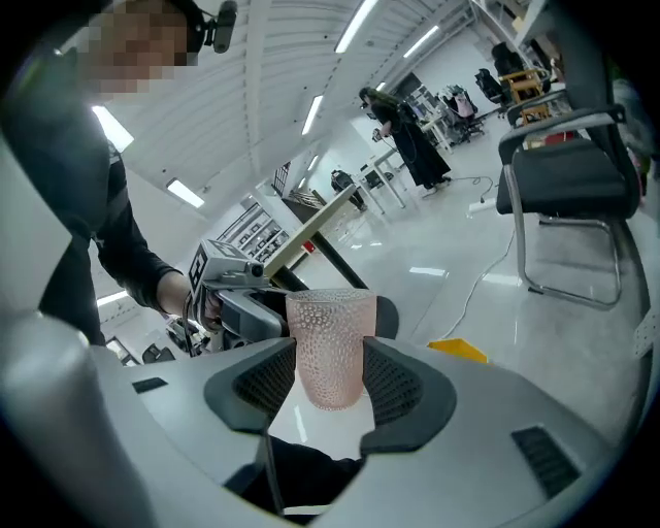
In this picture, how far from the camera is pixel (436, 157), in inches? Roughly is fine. around 60 inches
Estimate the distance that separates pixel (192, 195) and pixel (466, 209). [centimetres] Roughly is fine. around 382 centimetres
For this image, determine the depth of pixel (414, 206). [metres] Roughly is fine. around 1.89 metres
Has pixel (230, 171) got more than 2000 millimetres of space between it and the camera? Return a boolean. true
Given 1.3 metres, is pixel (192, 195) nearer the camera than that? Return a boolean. false
